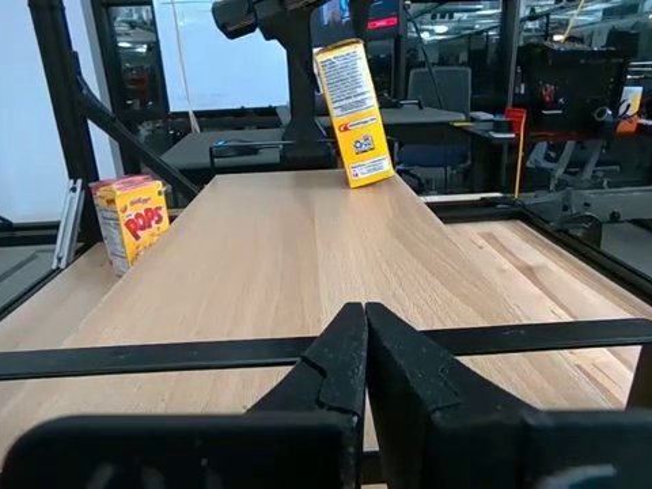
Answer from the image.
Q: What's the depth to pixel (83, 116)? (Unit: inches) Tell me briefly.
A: In camera coordinates, pixel (83, 116) has a depth of 26.7 in.
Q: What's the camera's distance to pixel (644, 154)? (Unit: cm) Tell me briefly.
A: From where the picture was taken, pixel (644, 154) is about 345.0 cm away.
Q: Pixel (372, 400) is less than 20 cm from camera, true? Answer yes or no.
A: Yes.
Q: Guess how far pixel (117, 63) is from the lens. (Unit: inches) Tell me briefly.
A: Pixel (117, 63) has a depth from the camera of 136.8 in.
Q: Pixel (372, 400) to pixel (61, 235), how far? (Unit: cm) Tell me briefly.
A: The segment joining pixel (372, 400) and pixel (61, 235) has a length of 71.3 cm.
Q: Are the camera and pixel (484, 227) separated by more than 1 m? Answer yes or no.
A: No.
